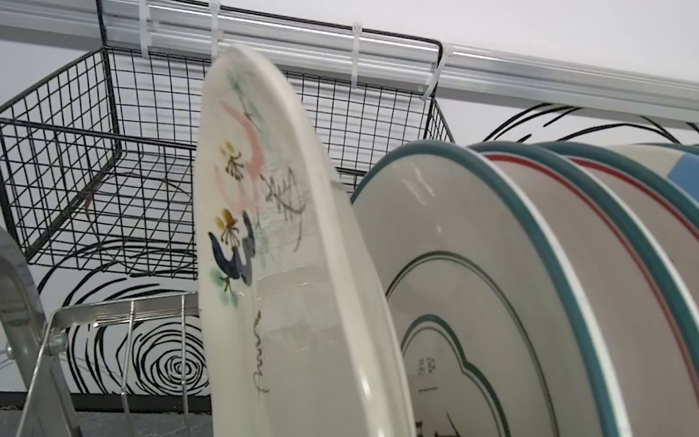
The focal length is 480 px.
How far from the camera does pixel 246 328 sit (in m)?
0.189

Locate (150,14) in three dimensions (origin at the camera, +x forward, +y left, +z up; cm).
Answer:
(37.5, 14.4, 14.1)

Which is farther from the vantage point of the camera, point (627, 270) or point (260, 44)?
point (260, 44)

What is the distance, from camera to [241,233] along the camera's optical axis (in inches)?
6.96

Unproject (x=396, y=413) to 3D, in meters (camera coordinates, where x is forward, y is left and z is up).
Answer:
(0.078, -0.008, -0.031)

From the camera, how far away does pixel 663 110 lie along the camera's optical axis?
0.427 metres

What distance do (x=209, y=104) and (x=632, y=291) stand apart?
0.141 metres

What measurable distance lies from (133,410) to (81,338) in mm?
101

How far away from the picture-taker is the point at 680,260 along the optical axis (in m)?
0.119

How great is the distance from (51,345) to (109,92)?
23.2cm

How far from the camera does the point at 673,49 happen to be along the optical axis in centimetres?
41.5

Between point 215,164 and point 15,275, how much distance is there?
0.098m

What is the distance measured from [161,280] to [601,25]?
1.690 ft

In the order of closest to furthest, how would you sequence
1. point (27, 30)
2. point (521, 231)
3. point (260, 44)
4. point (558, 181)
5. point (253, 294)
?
point (521, 231), point (558, 181), point (253, 294), point (260, 44), point (27, 30)

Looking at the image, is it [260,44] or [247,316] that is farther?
[260,44]

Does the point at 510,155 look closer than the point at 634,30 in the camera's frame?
Yes

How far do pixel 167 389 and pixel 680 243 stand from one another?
0.629 m

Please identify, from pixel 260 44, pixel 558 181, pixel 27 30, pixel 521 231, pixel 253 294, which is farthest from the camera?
pixel 27 30

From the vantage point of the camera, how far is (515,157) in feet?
0.476

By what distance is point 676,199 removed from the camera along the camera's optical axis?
12.0 cm

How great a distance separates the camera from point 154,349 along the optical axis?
1.986 feet

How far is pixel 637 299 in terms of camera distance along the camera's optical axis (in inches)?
4.04

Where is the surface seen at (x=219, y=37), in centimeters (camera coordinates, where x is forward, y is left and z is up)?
(38.5, 9.8, 13.1)
